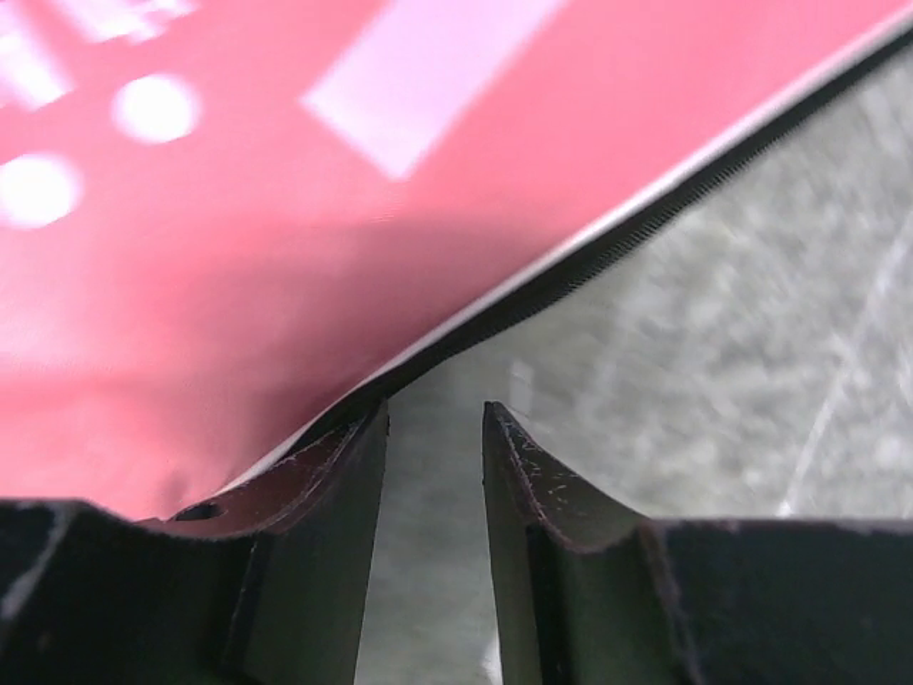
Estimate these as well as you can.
Which direction, right or left, would a robot push the long pink fabric racket bag at (274, 206) to get it to the zip at (619, 241)?

Right.

Would 10 centimetres of travel straight ahead put the fingertips short of the zip at (619, 241)? Answer yes or no.

No.

